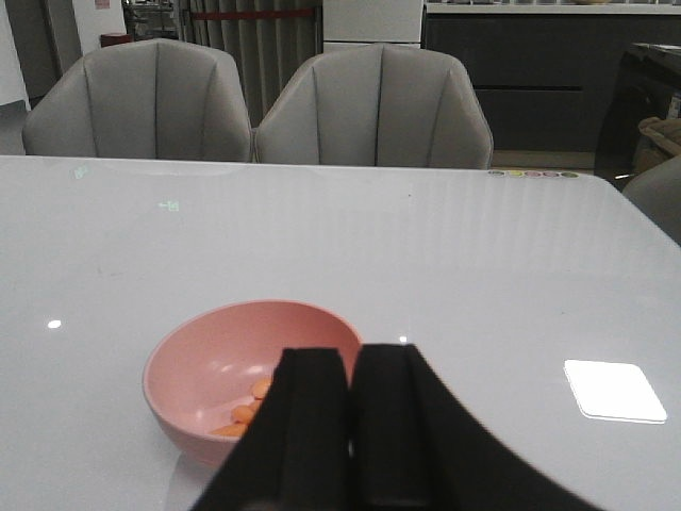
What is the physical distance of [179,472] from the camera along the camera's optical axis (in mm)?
326

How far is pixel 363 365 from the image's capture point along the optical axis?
107mm

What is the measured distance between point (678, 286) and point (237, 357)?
17.61 inches

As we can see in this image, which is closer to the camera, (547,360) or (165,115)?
(547,360)

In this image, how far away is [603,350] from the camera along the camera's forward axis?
0.441m

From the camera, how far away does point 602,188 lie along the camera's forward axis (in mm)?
794

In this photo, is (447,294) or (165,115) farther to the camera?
(165,115)

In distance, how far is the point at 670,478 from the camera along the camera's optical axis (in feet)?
1.067

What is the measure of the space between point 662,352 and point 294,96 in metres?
0.859

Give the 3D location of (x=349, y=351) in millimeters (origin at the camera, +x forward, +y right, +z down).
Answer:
(357, 9, 74)

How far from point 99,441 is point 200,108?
0.913 meters

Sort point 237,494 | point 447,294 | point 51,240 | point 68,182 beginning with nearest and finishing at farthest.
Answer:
point 237,494 < point 447,294 < point 51,240 < point 68,182

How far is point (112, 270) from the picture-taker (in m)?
0.558

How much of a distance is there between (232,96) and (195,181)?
0.354 m

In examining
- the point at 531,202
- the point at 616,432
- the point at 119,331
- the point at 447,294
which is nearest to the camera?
the point at 616,432

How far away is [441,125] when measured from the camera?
1077 millimetres

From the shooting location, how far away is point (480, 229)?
65.9 centimetres

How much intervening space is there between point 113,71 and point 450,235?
2.933 ft

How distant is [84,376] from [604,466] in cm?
37.2

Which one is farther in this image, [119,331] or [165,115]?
[165,115]

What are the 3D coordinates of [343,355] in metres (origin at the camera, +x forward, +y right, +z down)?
(0.360, 0.005, 0.076)

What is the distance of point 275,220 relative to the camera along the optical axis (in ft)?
2.233

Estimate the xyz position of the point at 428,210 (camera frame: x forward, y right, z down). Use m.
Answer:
(0.716, 0.126, -0.046)
